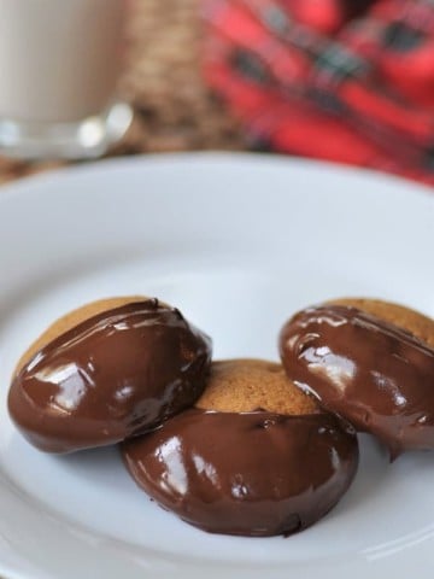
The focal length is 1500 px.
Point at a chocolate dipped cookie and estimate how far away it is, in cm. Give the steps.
Location: (247, 456)
Endpoints: (124, 461), (356, 451)
Size in the image = sqrt((356 - 124)^2 + (461 - 451)^2) = 232 px
Real size ≈ 5.4 cm
Depth = focal length * real size / size in the image = 1500 * 5.4 / 232 = 34.9 cm
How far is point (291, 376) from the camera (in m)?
0.374
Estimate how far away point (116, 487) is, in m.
0.366
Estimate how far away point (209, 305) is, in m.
0.449
